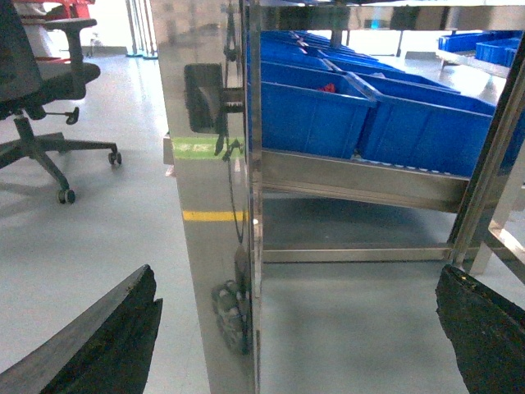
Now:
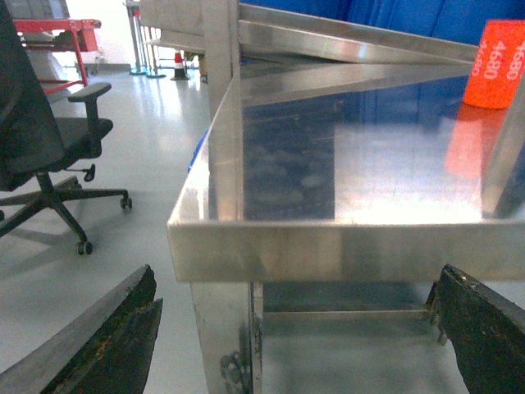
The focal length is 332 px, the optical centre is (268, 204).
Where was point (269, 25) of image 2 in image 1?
out of view
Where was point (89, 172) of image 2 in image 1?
[71, 116]
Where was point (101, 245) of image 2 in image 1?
[85, 195]
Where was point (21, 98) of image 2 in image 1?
out of view
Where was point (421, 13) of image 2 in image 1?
out of view
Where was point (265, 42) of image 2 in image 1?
out of view
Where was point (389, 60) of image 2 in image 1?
out of view
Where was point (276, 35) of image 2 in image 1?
out of view
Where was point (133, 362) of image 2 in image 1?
on the gripper
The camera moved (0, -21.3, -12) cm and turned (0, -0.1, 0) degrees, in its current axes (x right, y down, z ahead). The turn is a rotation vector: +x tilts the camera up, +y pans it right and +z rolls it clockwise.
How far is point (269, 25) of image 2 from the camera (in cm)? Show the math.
Match in image 1: out of view, so can't triangulate
Estimated depth: about 62.9 cm
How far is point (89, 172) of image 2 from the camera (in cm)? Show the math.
Match in image 1: (71, 116)
Lens distortion: small
Corrected for the turn = (71, 116) rotated by (0, 0.1, 0) degrees = (72, 116)
Disparity in y = 116 - 172 = -56 px
Pixels from centre = 116 - 204 = -88 px
Depth = (focal length * move down - pixels from centre * move ahead) / disparity = (332 * (-21.3) - (-88) * (-12)) / (-56) = (-7071.6 - 1056) / (-56) = -8127.6 / (-56) = 145.1 cm
